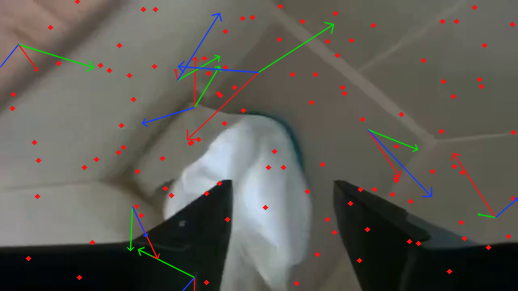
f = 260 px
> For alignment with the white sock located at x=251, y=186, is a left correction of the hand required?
yes
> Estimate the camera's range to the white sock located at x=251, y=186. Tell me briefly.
It's 28.3 cm away.
